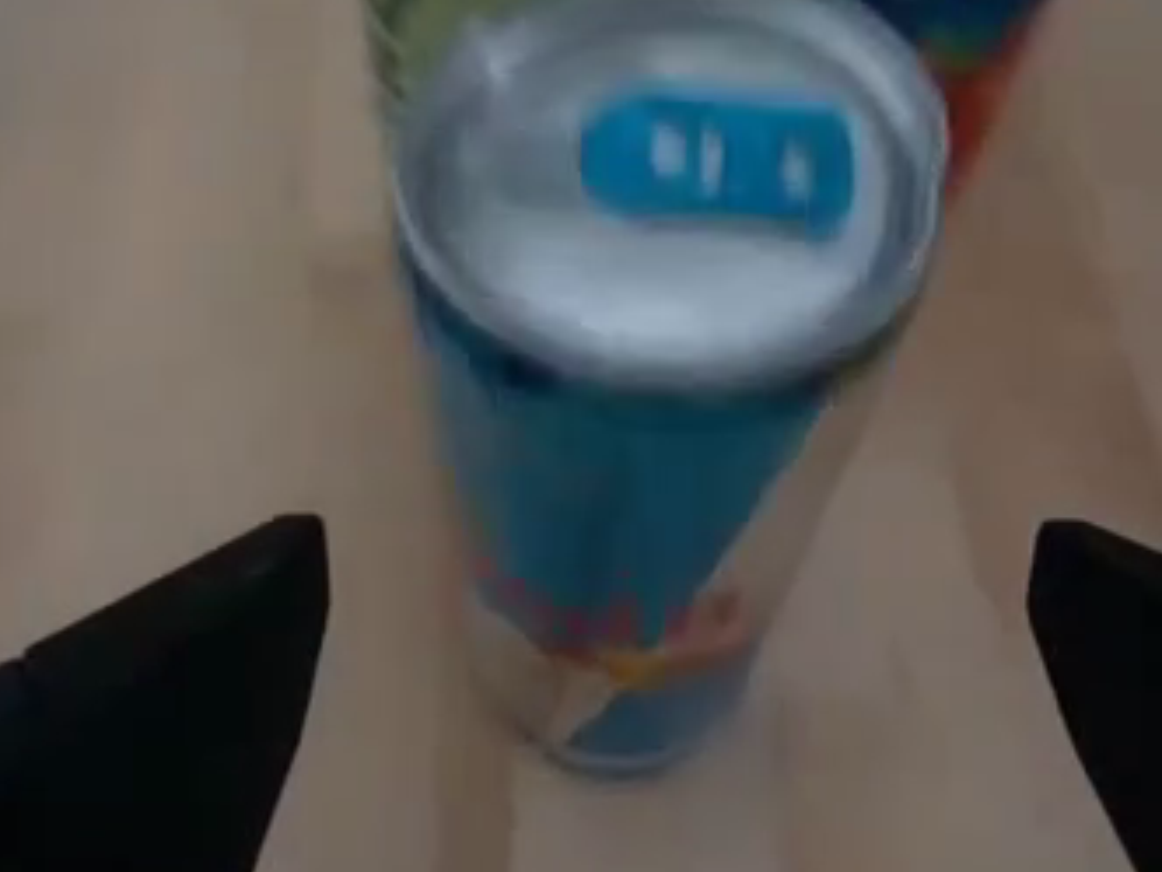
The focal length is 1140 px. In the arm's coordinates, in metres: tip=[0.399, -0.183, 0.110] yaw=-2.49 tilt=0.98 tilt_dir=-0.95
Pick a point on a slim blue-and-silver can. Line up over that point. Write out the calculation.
Slim blue-and-silver can: at (670, 404)
Spot straight below the gripper: (625, 858)
Offset right in the image ≈ -0.004 m
Offset up in the image ≈ 0.007 m
Image right, in the arm's axes = (cos(yaw), sin(yaw)) = (cos(-2.49), sin(-2.49)) = (-0.795, -0.606)
Image up, in the arm's axes = (-sin(yaw), cos(yaw)) = (0.606, -0.795)
Move = offset right × image right + offset up × image up = -0.004 × (-0.795, -0.606) + 0.007 × (0.606, -0.795) = (0.007, -0.003) m
New position = tip + move = (0.399, -0.183) + (0.007, -0.003) = (0.406, -0.186) m
Length of the move = √(0.007² + (-0.003)²) = 0.008 m
Lined up already (within 0.02 m)? 0.008 < 0.02, so yes
